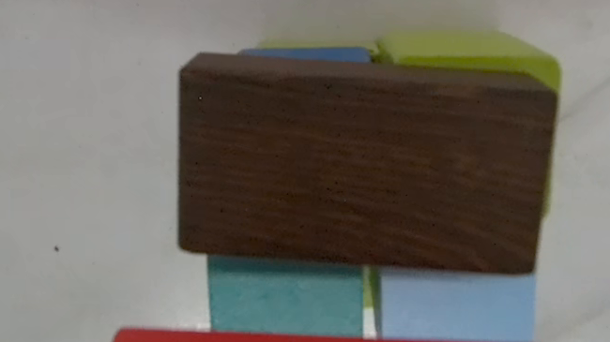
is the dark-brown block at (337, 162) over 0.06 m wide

no

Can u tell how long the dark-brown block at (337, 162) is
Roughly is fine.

0.06 m

